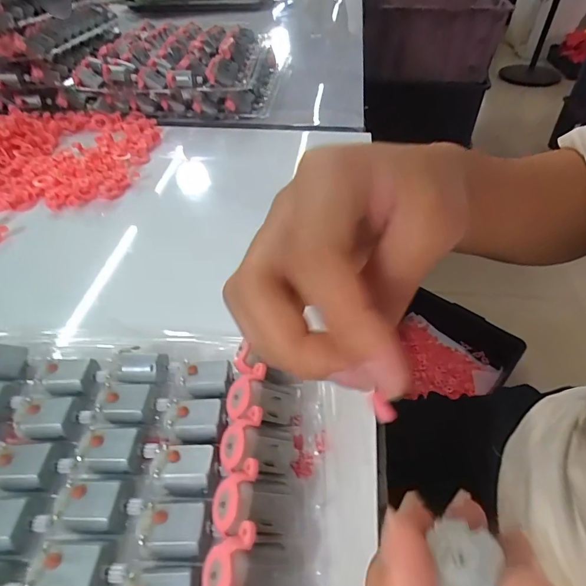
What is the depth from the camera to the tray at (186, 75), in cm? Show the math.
Edge pixels: (75, 67), (274, 72)
True span across the line of sight ~ 24.9 cm
Apparent span = sqrt((274 - 75)**2 + (72 - 67)**2) = 199 px
Focal length ~ 400 px
Distance from the camera = focal length * true span / apparent span = 400 * 24.9 / 199 = 50.1 cm
